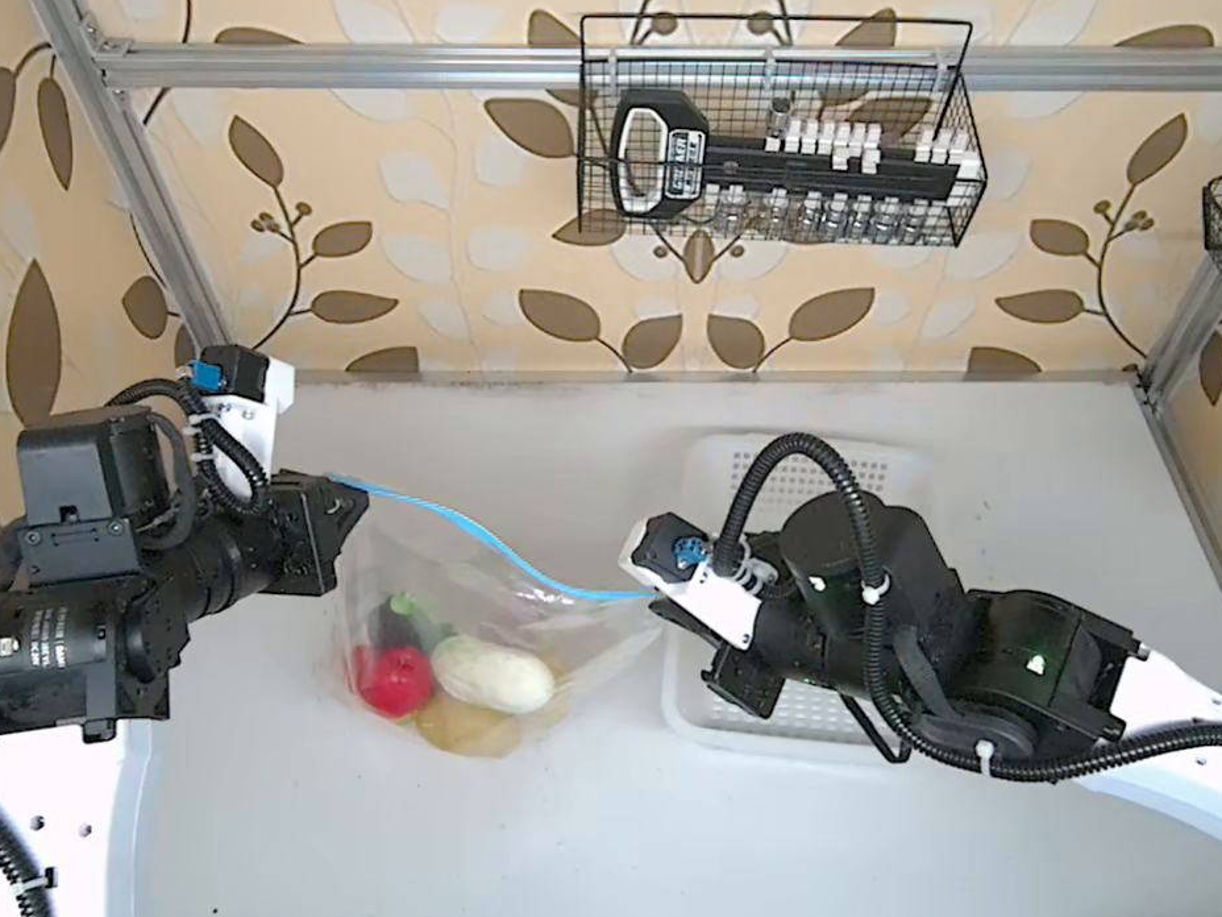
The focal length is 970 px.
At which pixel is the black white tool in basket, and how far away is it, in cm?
(664, 165), 85.7 cm
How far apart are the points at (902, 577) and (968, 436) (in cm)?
84.0
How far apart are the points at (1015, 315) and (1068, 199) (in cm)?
16.3
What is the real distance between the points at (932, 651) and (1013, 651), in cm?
3.7
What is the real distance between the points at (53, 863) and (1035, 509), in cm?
100.1
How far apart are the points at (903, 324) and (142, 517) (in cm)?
94.6
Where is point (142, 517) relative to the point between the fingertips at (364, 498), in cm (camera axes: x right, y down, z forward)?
-5.9, 0.5, -17.8
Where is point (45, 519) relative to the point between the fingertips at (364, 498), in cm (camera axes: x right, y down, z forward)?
-8.9, 0.5, -20.8
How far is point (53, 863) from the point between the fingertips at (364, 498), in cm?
30.9
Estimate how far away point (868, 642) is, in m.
0.472
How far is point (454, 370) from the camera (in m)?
1.257
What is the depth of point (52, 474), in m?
0.446
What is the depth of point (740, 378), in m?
1.249
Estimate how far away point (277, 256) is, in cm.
112.4
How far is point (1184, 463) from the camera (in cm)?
120.0
